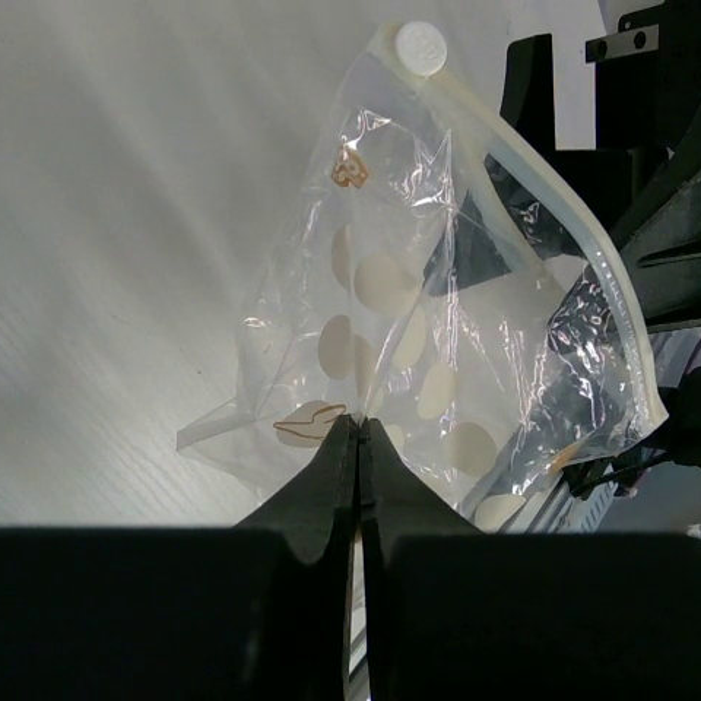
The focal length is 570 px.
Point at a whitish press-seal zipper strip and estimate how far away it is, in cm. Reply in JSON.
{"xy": [583, 243], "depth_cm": 17.5}
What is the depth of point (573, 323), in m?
0.18
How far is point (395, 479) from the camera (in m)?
0.10
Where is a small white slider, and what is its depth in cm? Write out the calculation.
Position in the image: (421, 46)
Endpoints: (400, 27), (440, 68)
Size in the image = sqrt((440 - 400)^2 + (68 - 27)^2) = 57 px
Real size ≈ 1.6 cm
Depth = focal length * real size / size in the image = 570 * 1.6 / 57 = 16.0 cm
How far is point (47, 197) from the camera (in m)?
0.26
